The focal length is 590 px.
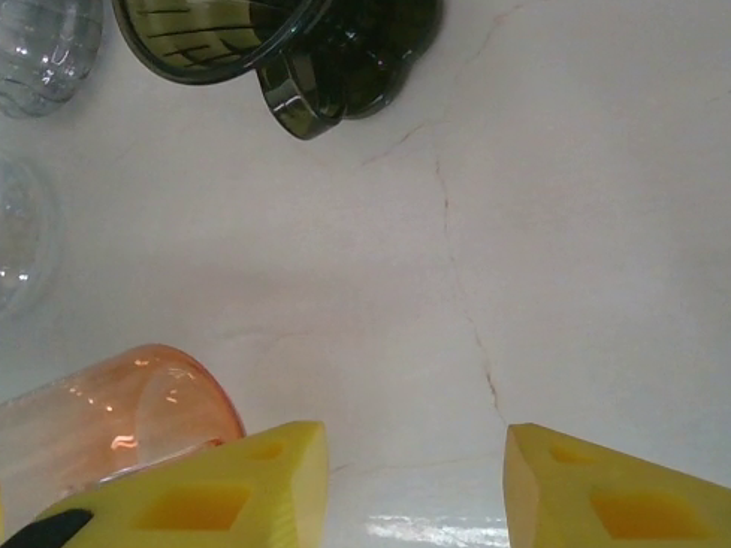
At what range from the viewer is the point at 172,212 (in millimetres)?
319

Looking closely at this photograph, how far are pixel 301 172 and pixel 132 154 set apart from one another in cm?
11.8

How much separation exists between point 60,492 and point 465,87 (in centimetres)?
21.1

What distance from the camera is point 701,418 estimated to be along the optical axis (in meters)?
0.191

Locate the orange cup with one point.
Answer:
(97, 412)

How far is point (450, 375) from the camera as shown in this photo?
23.8cm

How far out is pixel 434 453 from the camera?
242mm

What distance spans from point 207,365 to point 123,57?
0.602 ft

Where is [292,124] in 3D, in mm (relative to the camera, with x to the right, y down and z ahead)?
(-24, -50, 196)

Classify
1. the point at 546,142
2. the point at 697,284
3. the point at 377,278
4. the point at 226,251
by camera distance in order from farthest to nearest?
the point at 226,251 > the point at 377,278 > the point at 546,142 > the point at 697,284

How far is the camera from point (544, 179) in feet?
0.715

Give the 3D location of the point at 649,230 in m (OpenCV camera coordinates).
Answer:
(0.100, -0.015, 0.199)

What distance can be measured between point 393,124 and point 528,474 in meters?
0.196

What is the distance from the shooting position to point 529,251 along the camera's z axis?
0.221m

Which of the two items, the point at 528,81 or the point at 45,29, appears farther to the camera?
the point at 45,29

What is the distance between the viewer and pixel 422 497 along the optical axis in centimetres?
24.4

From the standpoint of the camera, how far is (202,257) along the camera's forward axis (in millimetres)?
307

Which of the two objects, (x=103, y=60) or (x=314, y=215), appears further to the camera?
(x=103, y=60)
